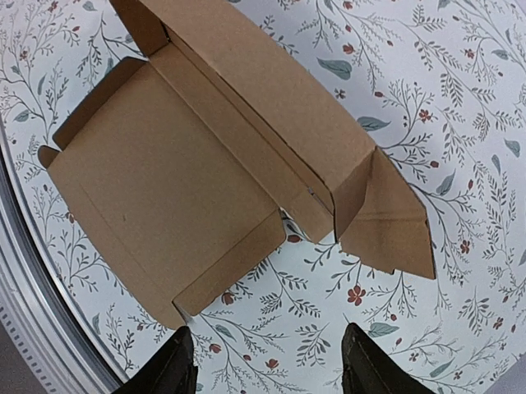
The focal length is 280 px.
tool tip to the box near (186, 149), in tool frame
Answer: left: 67mm, up: 25mm, forward: 167mm
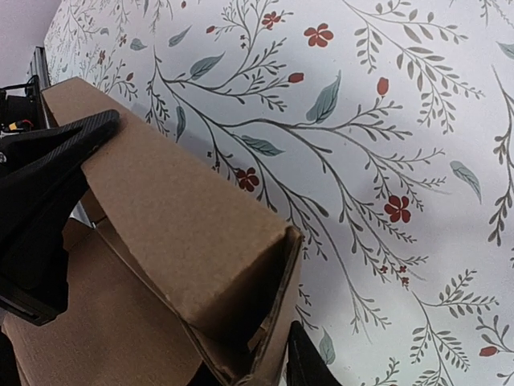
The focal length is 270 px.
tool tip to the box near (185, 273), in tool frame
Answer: left: 18mm, up: 45mm, back: 17mm
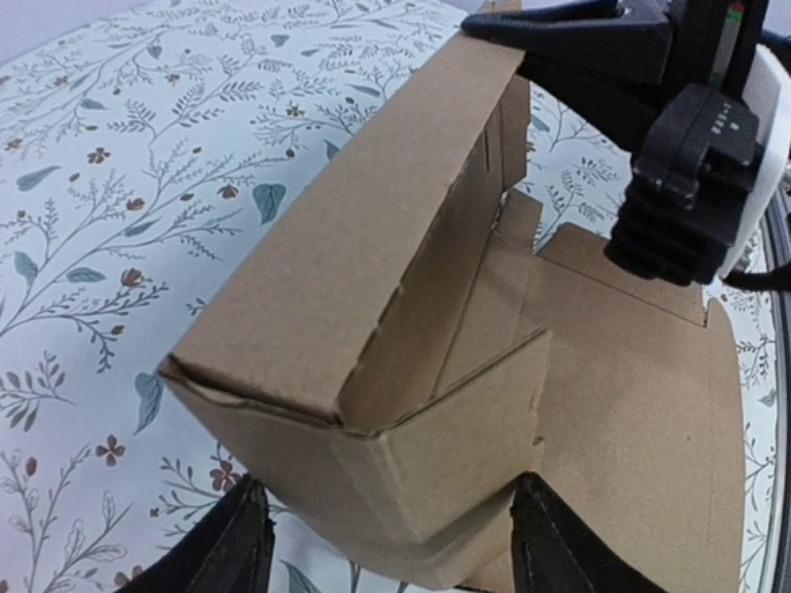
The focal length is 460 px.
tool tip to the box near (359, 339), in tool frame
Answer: left: 5mm, up: 49mm, back: 8mm
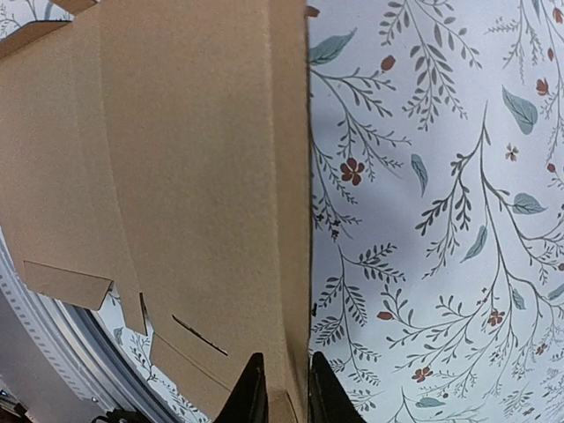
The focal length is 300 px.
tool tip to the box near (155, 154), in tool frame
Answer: left: 65mm, up: 53mm, forward: 77mm
